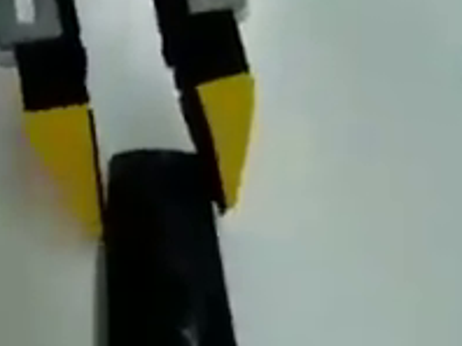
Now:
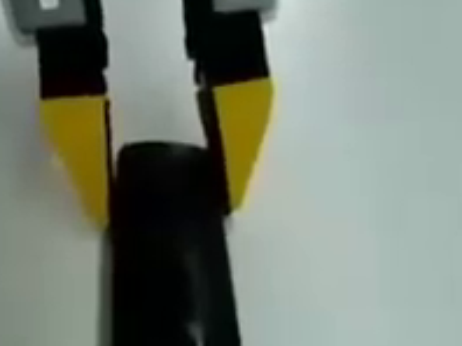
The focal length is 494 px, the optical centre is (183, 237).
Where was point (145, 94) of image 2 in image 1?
out of view
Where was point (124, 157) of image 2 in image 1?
moved
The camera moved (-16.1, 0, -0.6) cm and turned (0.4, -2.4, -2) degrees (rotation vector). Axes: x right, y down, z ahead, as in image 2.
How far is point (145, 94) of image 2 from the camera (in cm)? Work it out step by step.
In image 1: out of view, so can't triangulate
Depth by eye ≈ 22.7 cm
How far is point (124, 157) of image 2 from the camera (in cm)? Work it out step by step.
In image 1: it moved, so can't triangulate
Depth by eye ≈ 18.0 cm
